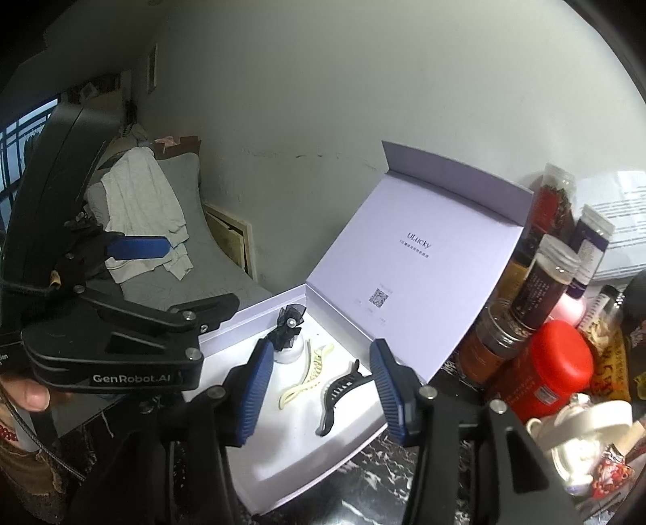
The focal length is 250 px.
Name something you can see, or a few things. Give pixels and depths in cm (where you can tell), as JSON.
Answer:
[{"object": "red-lidded canister", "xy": [553, 368]}, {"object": "white box", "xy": [250, 319], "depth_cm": 33.5}, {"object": "white cloth", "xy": [141, 210], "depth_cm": 64.9}]

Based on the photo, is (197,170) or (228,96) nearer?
(228,96)

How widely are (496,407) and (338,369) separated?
0.889 feet

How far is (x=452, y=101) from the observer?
11.55 inches

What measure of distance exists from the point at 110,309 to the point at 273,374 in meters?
0.257

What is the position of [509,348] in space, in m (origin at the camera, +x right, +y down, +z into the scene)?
(0.239, 0.088, 0.239)

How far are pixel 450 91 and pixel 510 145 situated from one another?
13.6 cm

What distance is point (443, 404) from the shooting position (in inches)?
2.73

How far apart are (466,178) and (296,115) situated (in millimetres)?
460

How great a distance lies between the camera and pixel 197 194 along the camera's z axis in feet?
2.691

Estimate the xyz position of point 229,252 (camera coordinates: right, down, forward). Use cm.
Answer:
(-38.5, -11.4, 99.2)

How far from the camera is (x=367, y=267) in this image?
0.326 m

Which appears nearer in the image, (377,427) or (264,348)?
(264,348)

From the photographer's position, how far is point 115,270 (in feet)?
1.977

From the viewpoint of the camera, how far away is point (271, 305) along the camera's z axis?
0.349 m

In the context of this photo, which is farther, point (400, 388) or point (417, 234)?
point (417, 234)

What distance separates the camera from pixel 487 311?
271mm

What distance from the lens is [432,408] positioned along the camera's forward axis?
0.069 metres
